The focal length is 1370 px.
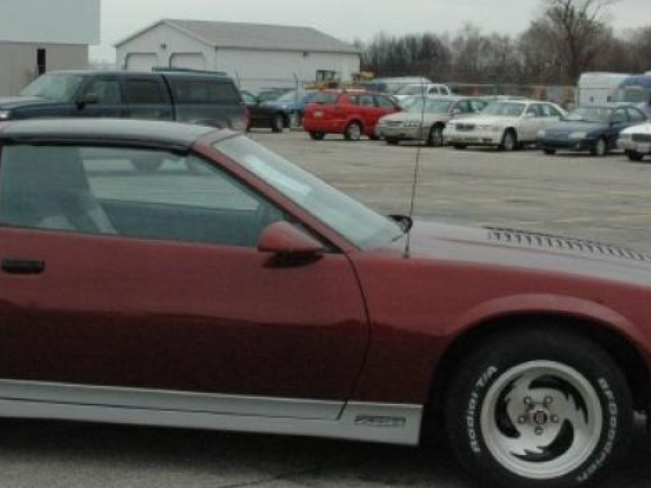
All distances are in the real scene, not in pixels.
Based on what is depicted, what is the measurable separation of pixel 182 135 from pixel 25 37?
57.4 metres

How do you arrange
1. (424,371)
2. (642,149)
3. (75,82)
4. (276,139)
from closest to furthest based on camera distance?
(424,371), (75,82), (642,149), (276,139)

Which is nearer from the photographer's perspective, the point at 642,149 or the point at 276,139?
the point at 642,149

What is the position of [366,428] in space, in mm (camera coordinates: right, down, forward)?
(155, 711, 5316)

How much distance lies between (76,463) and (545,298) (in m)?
1.99

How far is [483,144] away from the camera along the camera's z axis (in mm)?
38804

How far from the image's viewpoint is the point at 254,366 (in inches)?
207

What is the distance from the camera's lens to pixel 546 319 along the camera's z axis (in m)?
5.31

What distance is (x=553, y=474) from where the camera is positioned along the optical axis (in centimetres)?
526

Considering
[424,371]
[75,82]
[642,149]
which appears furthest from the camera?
[642,149]

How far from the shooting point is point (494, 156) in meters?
35.5

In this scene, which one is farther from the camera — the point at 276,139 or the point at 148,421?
the point at 276,139

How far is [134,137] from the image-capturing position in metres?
5.65

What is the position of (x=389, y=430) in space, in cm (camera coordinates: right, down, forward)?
(24, 72, 531)

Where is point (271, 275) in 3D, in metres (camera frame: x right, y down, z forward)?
(-0.21, 0.12, 5.28)

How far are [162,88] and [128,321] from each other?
19.1 m

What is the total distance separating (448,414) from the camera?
5.31 meters

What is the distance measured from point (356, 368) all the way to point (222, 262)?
66cm

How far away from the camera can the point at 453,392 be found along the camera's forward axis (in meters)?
5.29

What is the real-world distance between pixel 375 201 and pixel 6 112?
6.55 metres

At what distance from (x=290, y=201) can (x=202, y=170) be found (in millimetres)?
396

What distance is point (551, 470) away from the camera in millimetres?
5274

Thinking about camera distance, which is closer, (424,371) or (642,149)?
(424,371)
